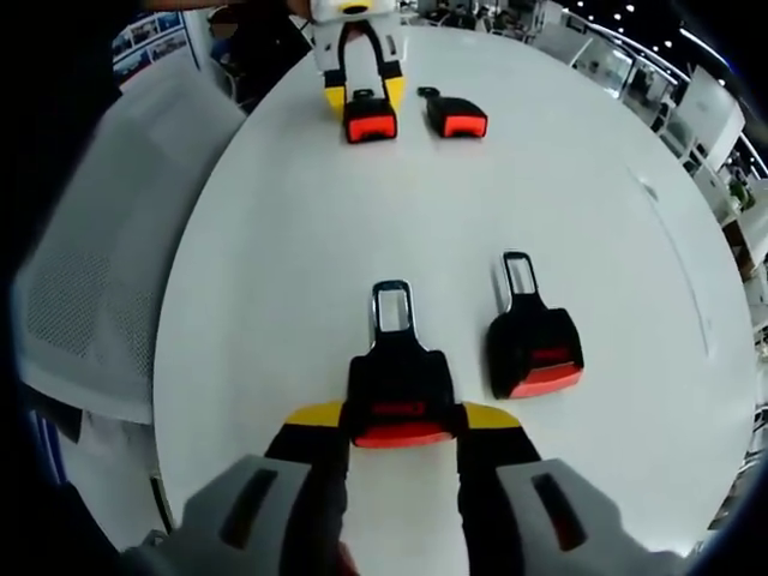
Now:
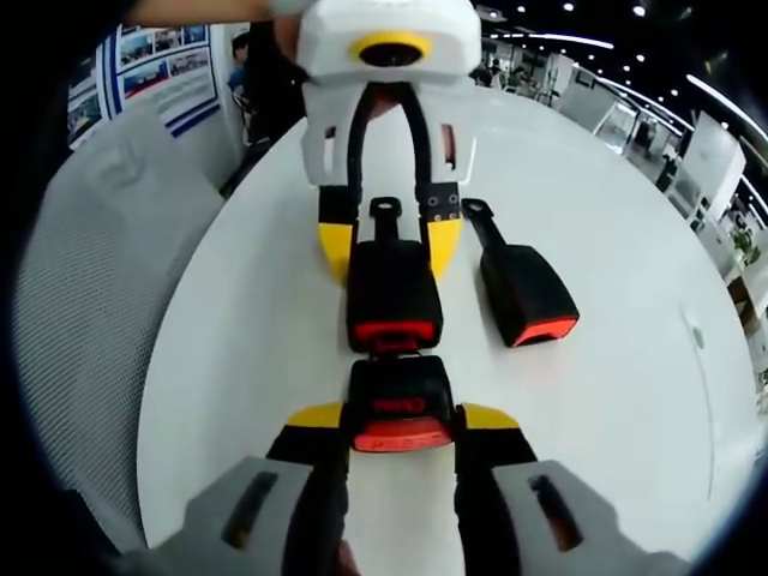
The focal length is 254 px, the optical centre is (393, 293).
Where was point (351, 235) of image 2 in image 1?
[343, 95]
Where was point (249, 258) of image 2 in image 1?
[274, 131]
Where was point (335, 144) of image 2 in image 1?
[331, 52]
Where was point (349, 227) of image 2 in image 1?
[342, 88]
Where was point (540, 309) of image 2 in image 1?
[456, 113]
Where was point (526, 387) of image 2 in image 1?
[458, 157]
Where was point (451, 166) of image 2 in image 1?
[394, 54]
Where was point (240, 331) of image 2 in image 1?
[273, 158]
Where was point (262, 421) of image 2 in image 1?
[287, 187]
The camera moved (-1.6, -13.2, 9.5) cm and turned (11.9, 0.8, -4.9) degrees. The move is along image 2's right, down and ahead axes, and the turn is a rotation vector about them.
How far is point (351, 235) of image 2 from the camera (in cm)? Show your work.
In image 1: (343, 95)
Lens distortion: too large to triangulate
Estimated depth ≈ 14.5 cm
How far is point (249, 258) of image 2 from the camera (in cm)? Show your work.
In image 1: (274, 131)
Lens distortion: too large to triangulate
Estimated depth ≈ 18.9 cm
